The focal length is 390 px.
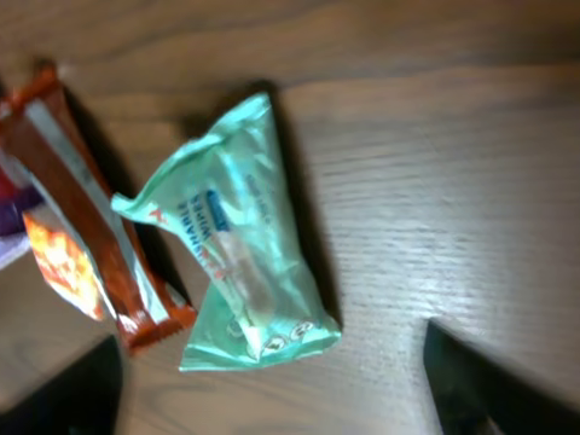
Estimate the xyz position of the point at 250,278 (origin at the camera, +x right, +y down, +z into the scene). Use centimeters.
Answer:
(-1.7, 2.6, 16.5)

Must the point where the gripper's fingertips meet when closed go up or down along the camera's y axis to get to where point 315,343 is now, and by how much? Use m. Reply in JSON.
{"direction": "down", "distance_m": 0.027}

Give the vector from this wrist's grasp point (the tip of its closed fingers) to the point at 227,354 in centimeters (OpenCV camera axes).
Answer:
(-2.2, 2.9, 8.4)

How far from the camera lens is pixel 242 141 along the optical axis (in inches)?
6.29

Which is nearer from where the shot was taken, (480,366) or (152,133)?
(480,366)

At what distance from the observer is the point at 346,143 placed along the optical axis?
0.16 meters

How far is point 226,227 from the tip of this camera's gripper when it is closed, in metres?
0.07

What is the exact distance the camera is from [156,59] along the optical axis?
0.18m

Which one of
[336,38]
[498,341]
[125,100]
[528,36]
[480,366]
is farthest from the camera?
[125,100]

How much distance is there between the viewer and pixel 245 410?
27.8 cm

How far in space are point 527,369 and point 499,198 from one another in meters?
0.08

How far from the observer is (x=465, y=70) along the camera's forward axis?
0.446 ft

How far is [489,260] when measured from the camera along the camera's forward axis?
0.530 ft

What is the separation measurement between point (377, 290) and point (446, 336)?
0.350ft

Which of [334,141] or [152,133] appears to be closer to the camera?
[334,141]

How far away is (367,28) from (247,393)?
23.4 centimetres

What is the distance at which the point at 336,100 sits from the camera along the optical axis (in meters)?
0.16

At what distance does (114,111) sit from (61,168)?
4.2 centimetres

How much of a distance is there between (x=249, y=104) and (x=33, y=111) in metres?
0.13

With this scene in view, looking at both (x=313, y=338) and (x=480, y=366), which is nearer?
(x=480, y=366)

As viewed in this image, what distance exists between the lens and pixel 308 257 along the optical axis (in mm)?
197

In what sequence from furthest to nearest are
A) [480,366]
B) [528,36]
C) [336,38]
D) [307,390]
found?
[307,390], [336,38], [528,36], [480,366]

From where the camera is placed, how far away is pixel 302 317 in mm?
178

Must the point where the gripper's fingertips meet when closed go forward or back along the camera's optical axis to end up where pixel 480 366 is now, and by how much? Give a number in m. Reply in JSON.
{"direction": "back", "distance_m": 0.023}

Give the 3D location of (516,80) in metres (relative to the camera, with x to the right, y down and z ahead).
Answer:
(0.073, -0.045, 0.132)

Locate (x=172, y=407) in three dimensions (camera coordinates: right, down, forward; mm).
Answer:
(-99, 160, 321)

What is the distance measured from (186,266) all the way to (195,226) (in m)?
0.09
